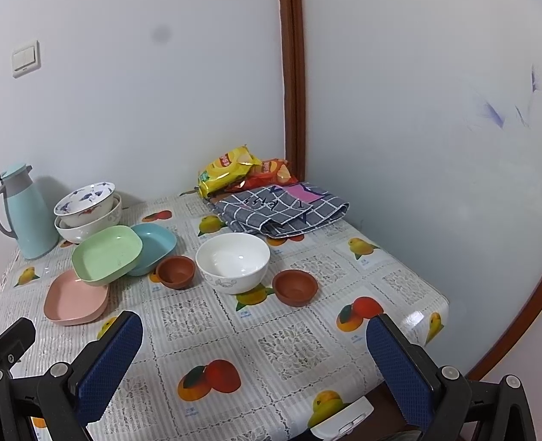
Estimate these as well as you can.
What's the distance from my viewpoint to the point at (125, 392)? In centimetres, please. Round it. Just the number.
25
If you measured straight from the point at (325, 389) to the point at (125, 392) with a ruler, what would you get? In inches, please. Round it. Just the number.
10
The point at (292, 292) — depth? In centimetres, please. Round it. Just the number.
42
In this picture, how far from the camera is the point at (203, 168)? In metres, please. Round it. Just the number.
0.80
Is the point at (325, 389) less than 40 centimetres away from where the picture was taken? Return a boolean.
True
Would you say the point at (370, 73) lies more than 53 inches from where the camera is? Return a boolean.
False
